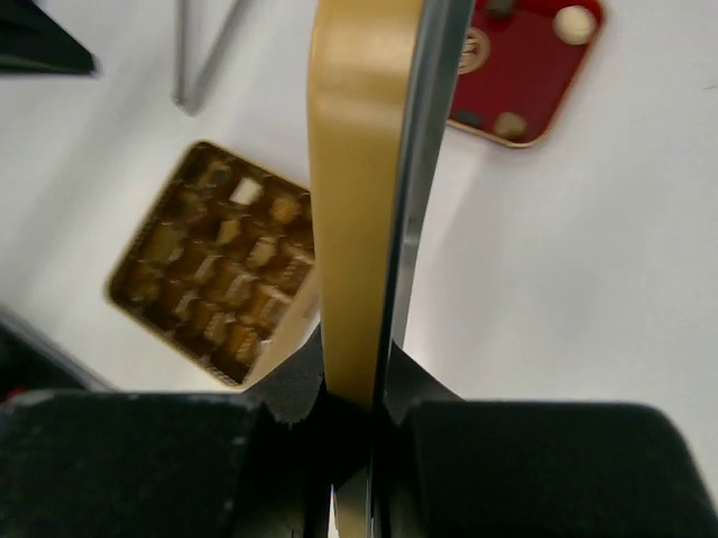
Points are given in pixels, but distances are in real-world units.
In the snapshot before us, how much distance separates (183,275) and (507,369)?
0.985 ft

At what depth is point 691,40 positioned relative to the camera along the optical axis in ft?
1.274

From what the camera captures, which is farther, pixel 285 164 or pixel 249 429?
pixel 285 164

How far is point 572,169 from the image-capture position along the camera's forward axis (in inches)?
15.26

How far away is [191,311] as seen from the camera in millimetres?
398

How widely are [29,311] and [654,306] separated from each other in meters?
0.634

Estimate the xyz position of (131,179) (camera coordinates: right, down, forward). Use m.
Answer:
(-0.264, -0.102, 0.503)

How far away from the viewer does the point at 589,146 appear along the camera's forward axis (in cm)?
38.9

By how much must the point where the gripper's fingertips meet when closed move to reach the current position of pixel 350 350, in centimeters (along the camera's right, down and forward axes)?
(0.1, -0.4, -7.4)

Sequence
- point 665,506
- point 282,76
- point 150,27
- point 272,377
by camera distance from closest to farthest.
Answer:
point 665,506
point 272,377
point 282,76
point 150,27

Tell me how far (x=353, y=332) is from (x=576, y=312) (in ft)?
1.118

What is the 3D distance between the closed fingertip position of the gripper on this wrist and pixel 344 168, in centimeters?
9.8

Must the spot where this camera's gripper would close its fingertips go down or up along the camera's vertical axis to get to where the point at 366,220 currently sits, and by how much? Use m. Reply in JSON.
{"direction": "up", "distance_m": 0.025}

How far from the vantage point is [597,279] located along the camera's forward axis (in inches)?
14.30

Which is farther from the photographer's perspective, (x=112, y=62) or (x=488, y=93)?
(x=112, y=62)

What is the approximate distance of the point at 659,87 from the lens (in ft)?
1.265

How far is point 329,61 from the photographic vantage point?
51 mm

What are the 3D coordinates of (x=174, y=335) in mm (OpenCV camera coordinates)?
(-165, 60, 388)

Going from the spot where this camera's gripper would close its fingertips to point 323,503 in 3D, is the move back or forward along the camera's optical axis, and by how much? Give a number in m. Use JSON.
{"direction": "back", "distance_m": 0.063}

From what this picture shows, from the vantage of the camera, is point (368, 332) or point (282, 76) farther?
point (282, 76)

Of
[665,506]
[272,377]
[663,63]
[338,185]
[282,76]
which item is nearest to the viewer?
[665,506]

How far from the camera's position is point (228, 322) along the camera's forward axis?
392 millimetres

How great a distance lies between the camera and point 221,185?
41.8 cm

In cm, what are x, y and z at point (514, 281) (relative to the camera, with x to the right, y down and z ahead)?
(13.3, 1.2, 37.9)

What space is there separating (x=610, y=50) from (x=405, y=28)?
0.455 metres

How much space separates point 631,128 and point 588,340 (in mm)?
192

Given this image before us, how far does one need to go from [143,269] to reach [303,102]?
0.779ft
